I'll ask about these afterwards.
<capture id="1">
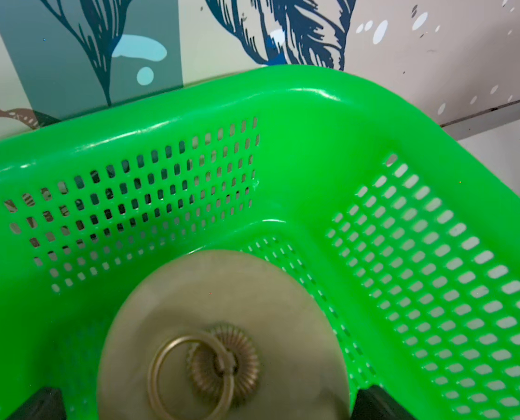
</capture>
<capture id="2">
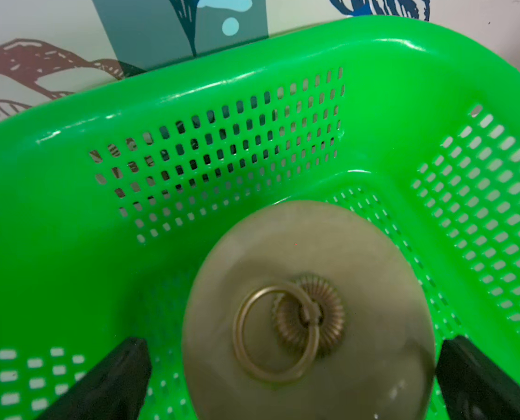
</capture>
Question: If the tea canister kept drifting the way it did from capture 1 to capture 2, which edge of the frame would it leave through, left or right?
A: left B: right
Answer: B

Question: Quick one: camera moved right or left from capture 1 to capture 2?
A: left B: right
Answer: A

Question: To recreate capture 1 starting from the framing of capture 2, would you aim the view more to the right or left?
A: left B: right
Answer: B

